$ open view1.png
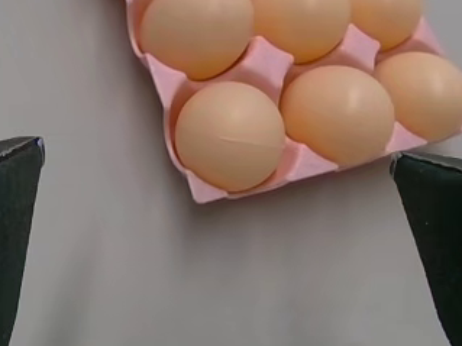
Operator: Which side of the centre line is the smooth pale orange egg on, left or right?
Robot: right
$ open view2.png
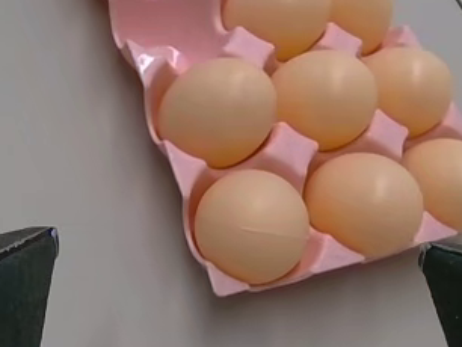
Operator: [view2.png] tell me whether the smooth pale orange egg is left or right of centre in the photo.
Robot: right
